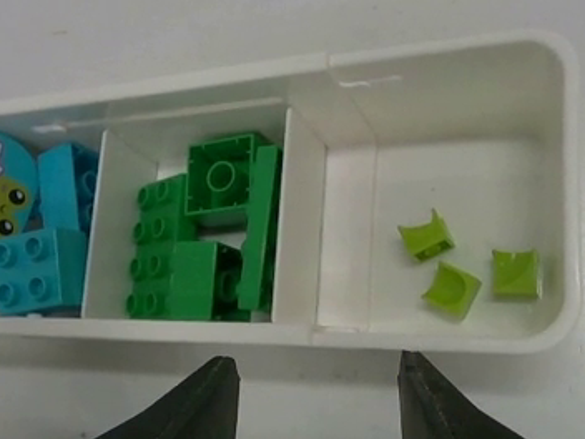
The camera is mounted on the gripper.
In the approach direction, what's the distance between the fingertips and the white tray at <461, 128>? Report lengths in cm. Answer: 13 cm
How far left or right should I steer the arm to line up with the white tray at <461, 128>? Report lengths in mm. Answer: 53 mm right
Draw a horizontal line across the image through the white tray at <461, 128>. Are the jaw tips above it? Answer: no
